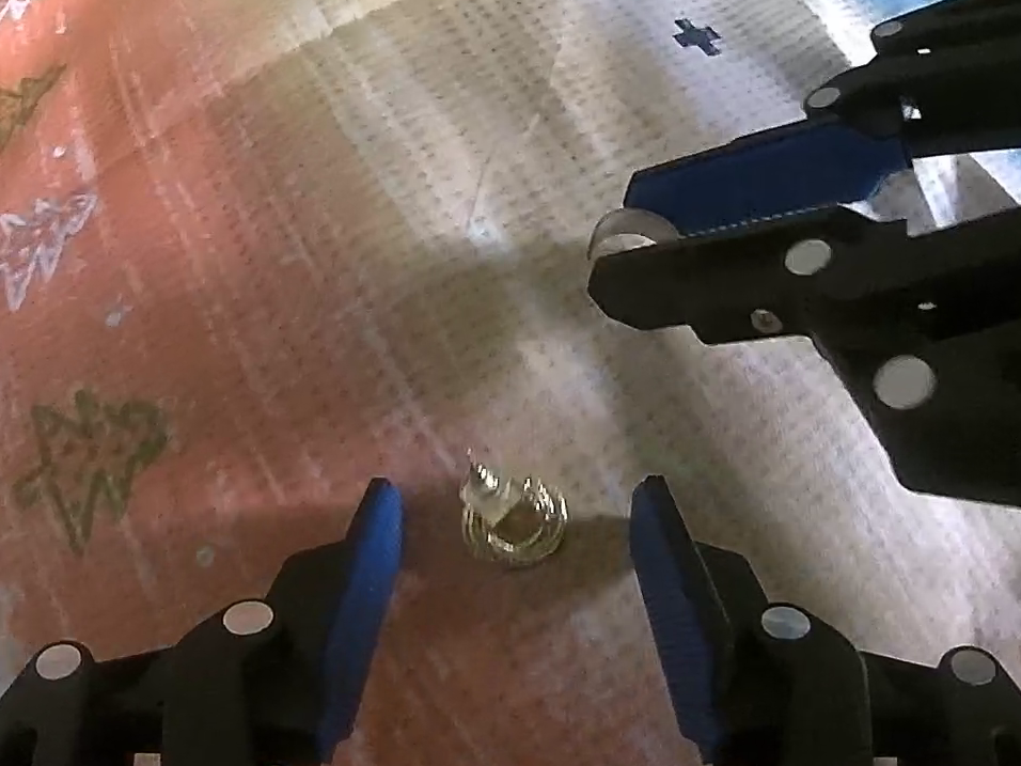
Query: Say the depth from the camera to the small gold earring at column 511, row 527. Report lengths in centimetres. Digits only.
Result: 11.9
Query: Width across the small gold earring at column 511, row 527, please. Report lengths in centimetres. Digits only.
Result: 2.1
